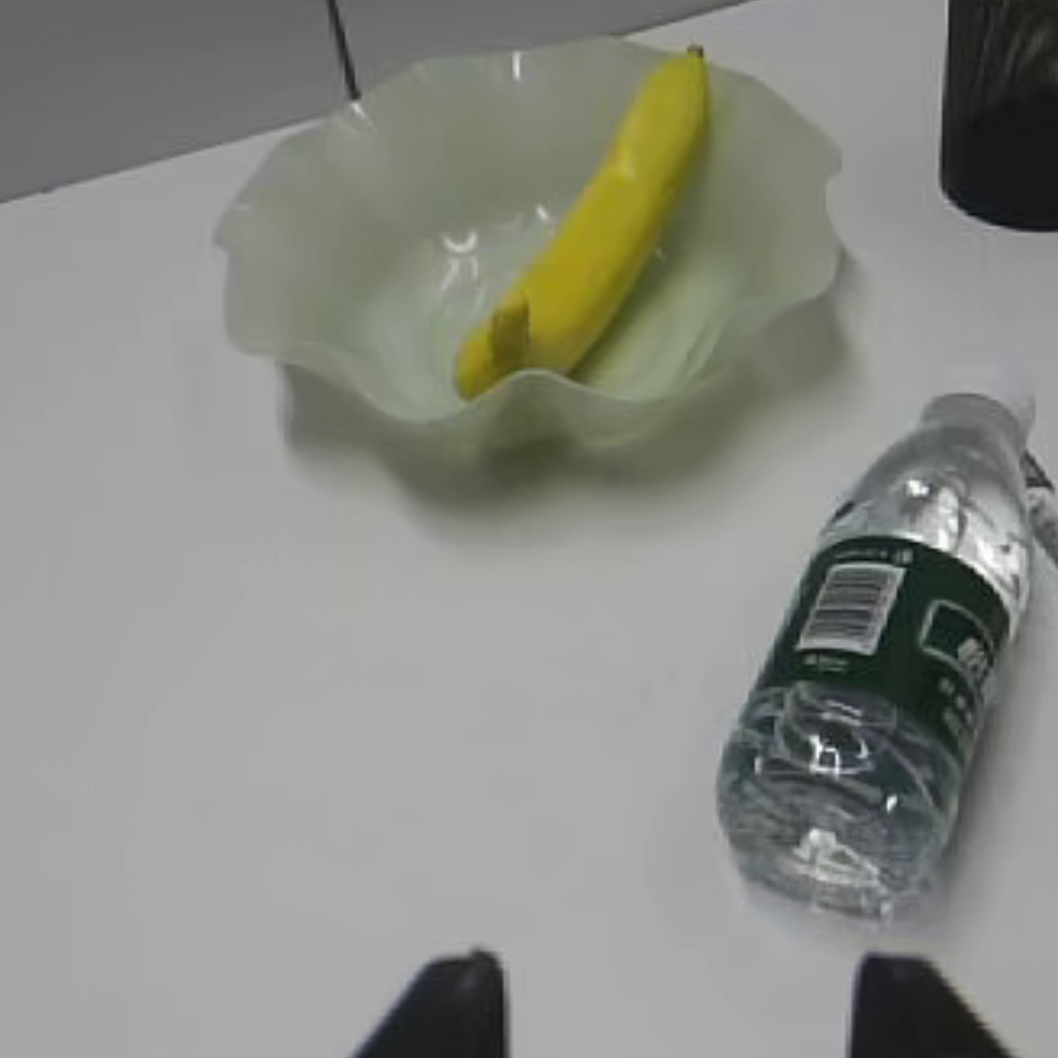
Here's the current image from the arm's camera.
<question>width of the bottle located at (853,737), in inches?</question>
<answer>My estimate is 2.1 in.</answer>
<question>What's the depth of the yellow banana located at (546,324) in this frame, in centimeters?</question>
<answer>Maybe 52.3 cm.</answer>
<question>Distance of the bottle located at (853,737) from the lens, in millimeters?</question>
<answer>Approximately 374 mm.</answer>
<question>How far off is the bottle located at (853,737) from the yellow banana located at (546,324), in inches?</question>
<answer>Best guess: 8.4 in.</answer>
